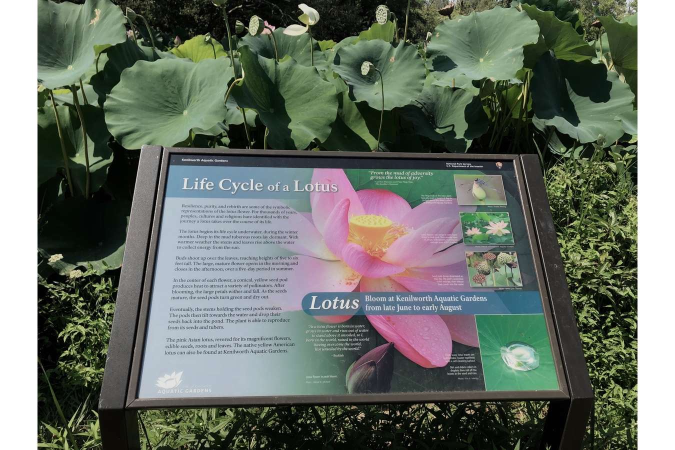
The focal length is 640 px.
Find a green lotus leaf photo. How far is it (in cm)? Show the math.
Position in the image: (483, 43)
Edge pixels: (426, 54), (538, 34)
Apparent size = sqrt((538 - 426)**2 + (54 - 34)**2) = 114 px
True size ~ 44.7 cm
Depth = focal length * true size / apparent size = 640 * 44.7 / 114 = 250.9 cm
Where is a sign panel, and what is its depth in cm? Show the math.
Position in the image: (345, 281)
Edge pixels: (152, 278), (544, 288)
Apparent size = sqrt((544 - 152)**2 + (288 - 278)**2) = 392 px
True size ~ 89.0 cm
Depth = focal length * true size / apparent size = 640 * 89.0 / 392 = 145.3 cm
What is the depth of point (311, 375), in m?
1.356
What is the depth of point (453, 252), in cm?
153.3
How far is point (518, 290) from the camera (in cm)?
147.9
